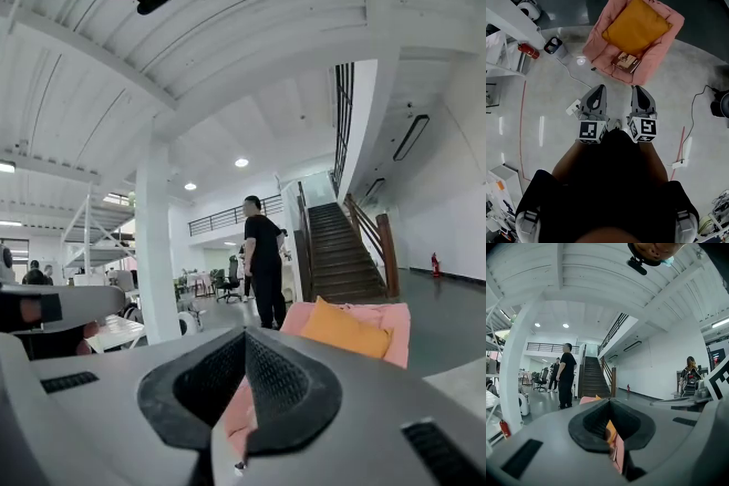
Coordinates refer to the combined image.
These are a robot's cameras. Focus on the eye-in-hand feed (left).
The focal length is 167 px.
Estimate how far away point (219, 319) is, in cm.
265.8
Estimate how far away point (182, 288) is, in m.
5.324
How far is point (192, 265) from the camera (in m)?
8.088
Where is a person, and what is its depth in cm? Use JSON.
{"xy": [259, 259], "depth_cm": 184.8}
